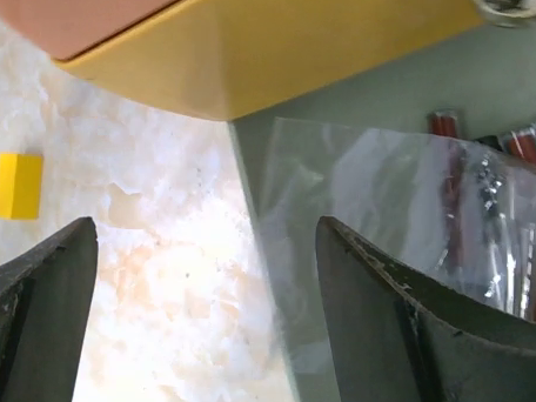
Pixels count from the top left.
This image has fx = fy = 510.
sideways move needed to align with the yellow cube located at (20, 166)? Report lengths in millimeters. Left 147 millimeters
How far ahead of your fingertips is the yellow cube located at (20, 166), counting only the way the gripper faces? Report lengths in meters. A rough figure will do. About 0.16 meters
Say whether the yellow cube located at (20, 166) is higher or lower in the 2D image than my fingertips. Higher
